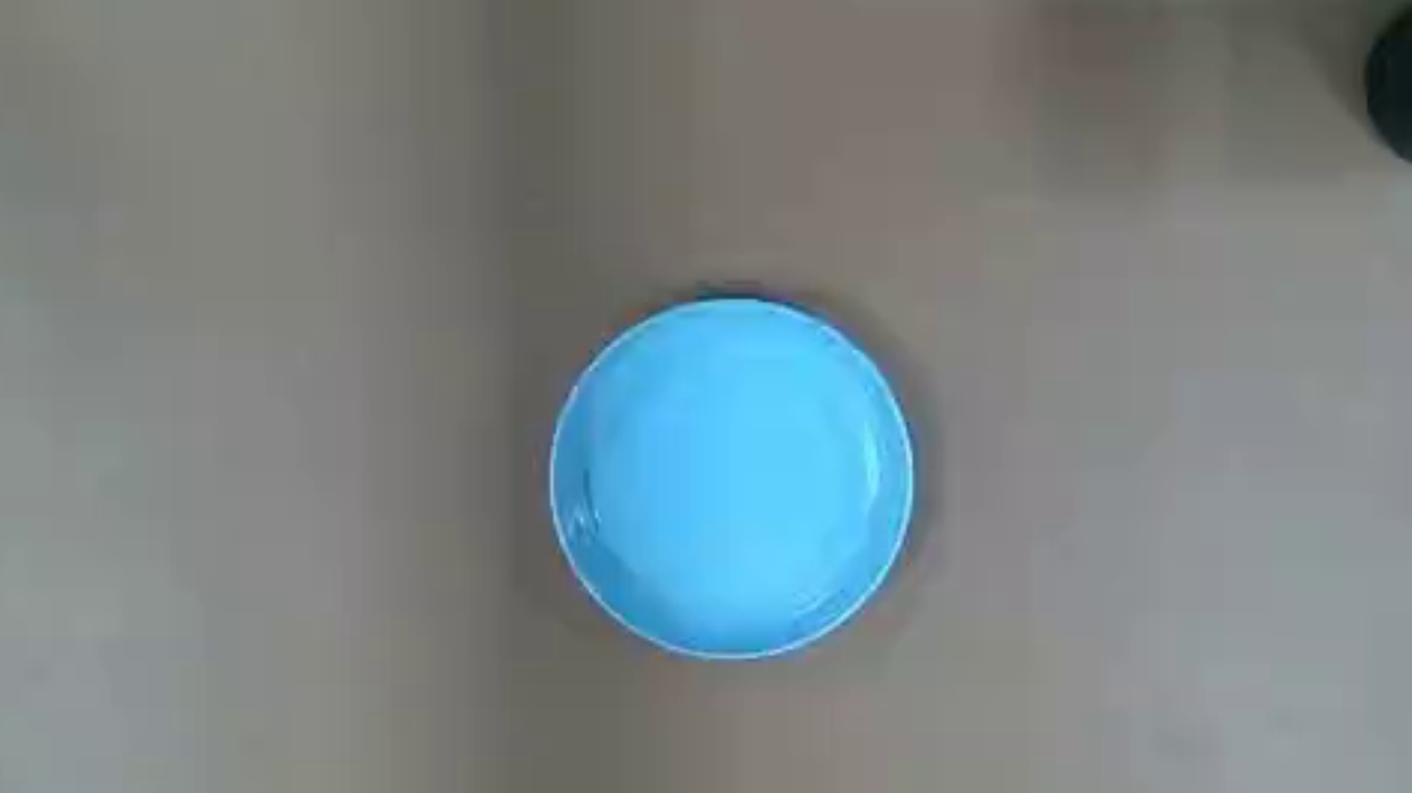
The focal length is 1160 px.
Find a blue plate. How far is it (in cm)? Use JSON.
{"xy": [734, 480], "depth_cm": 65.3}
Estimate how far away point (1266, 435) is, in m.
0.649
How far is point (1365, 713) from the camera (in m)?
0.665
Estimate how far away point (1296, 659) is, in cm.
66.2
